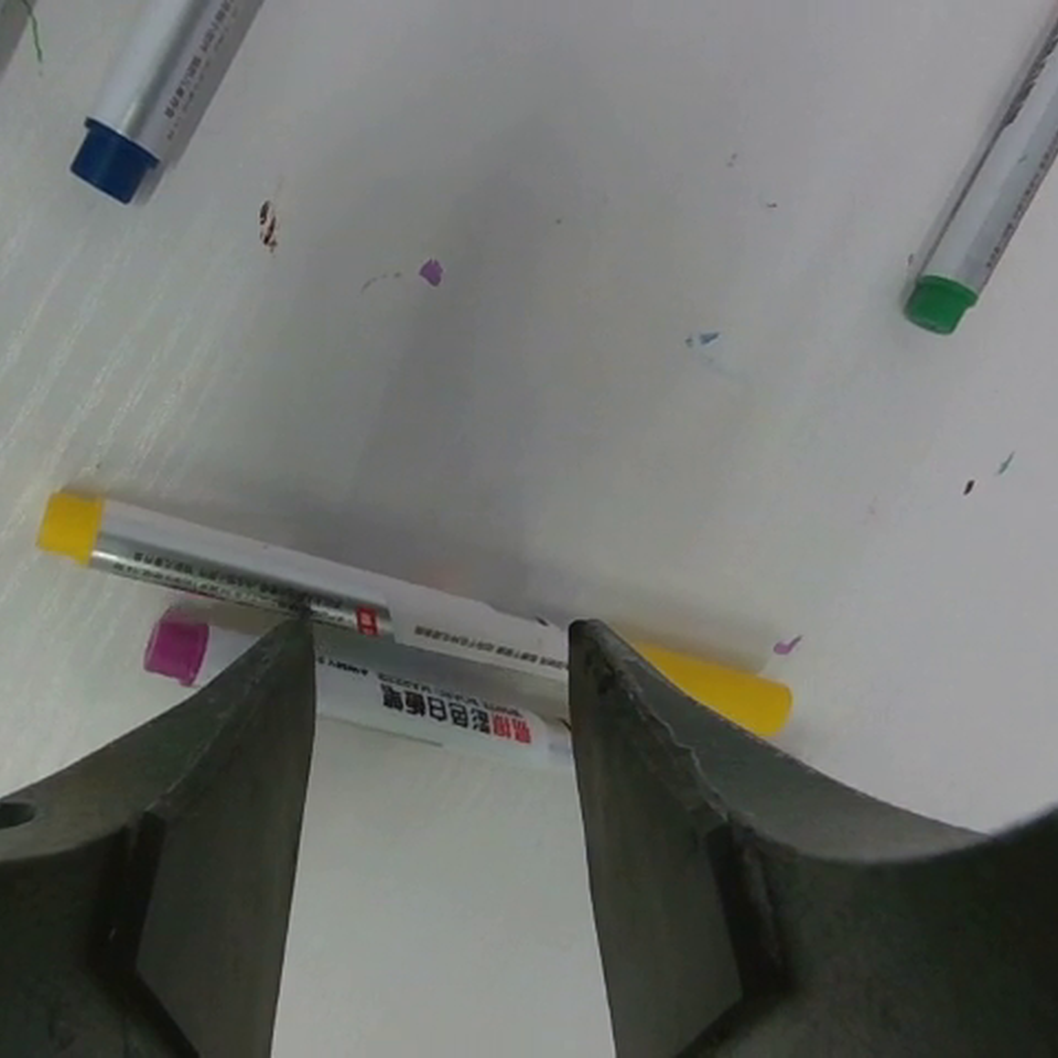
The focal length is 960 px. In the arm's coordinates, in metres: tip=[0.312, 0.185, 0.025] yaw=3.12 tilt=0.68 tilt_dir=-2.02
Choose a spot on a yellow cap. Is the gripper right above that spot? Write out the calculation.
Yellow cap: at (73, 512)
Where the gripper would land: (419, 617)
Gap right in the image ~ -0.051 m
Gap up in the image ~ 0.022 m
Image right, in the arm's axes = (cos(yaw), sin(yaw)) = (cos(3.12), sin(3.12)) = (-1.000, 0.022)
Image up, in the arm's axes = (-sin(yaw), cos(yaw)) = (-0.022, -1.000)
Move = gap right * image right + gap up * image up = -0.051 * (-1.000, 0.022) + 0.022 * (-0.022, -1.000) = (0.051, -0.023) m
New position = tip + move = (0.312, 0.185) + (0.051, -0.023) = (0.363, 0.162) m
Length of the move = sqrt(0.051**2 + (-0.023)**2) = 0.056 m
Lined up (within 0.02 m)? 0.056 >= 0.02, so no
